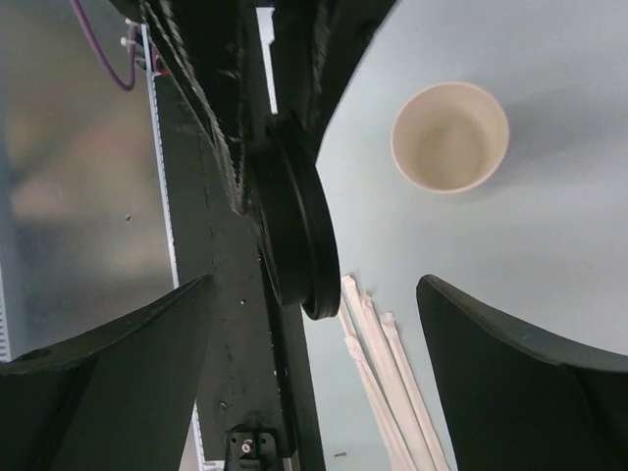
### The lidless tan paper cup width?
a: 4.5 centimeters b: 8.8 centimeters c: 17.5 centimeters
b

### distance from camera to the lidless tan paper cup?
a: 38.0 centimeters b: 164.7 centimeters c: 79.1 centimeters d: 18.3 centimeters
a

